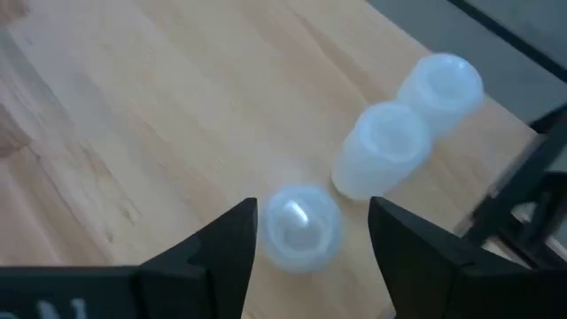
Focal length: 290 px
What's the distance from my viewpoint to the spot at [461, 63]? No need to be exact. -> 5 inches.
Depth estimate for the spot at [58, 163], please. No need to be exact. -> 13 inches.
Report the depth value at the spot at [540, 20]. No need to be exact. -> 59 inches.
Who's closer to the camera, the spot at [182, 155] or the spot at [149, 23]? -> The spot at [182, 155].
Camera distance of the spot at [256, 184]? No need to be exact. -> 7 inches.
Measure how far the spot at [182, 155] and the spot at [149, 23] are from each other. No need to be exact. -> 5 inches.
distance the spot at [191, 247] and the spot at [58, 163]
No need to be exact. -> 15 inches.
